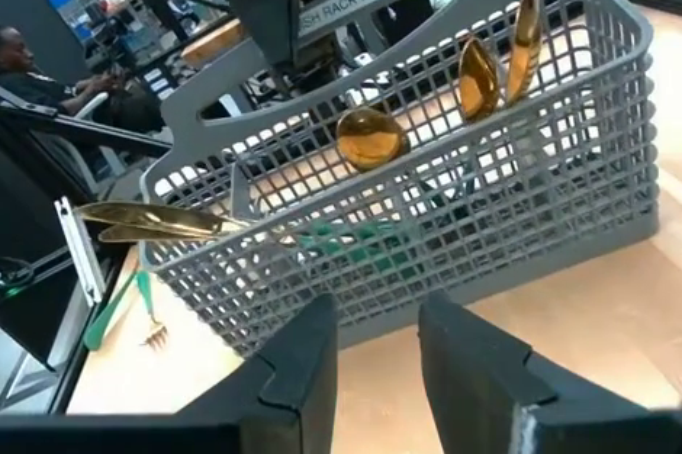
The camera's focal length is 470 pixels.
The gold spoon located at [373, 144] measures 3.4 centimeters across.
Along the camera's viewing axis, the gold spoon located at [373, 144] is 26.1 centimeters out.
